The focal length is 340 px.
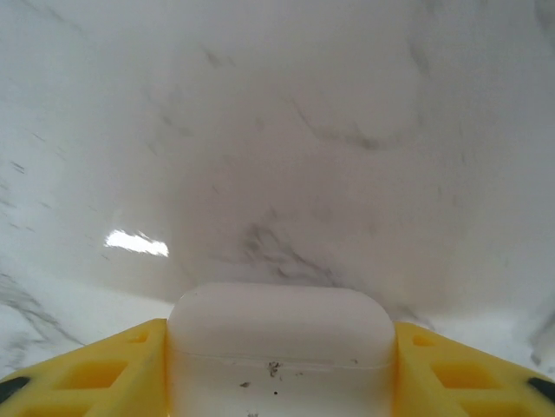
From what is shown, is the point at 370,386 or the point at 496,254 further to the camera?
the point at 496,254

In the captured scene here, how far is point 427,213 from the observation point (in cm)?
9.2

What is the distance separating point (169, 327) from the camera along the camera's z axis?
0.080 m

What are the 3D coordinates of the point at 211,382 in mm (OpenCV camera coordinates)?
(-15, 38, 75)

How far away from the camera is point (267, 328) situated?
0.076m

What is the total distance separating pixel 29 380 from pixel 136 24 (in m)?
0.077

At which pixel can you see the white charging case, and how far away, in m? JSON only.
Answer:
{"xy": [277, 304], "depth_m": 0.079}

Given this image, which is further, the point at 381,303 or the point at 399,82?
the point at 381,303

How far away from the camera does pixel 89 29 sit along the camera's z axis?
0.080 m

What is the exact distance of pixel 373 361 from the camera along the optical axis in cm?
7.8

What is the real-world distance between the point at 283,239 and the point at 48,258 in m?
0.071

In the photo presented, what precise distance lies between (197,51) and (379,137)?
0.160 feet

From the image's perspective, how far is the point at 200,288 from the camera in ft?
0.280

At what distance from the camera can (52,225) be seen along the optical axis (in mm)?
98

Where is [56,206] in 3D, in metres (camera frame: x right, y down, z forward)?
(-0.063, -0.001, 0.096)

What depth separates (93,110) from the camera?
0.284ft

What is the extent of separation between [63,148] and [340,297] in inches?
3.21

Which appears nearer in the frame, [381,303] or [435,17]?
[435,17]
